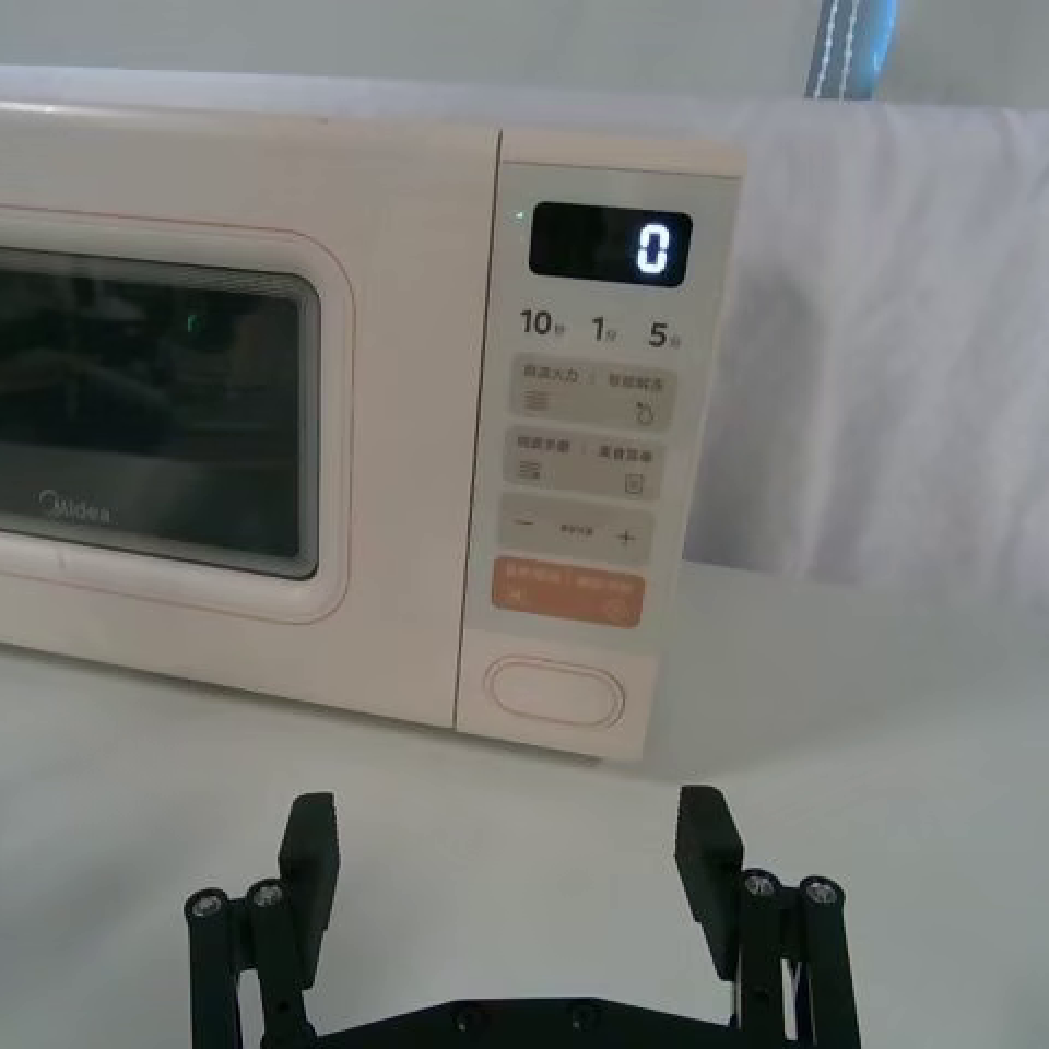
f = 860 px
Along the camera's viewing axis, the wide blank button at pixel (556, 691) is 14.1 in out.
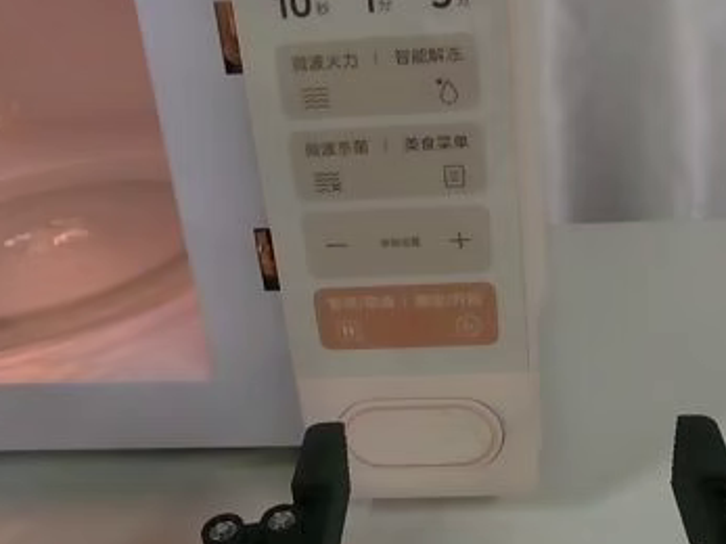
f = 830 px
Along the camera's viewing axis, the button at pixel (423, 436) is 11.2 in out.
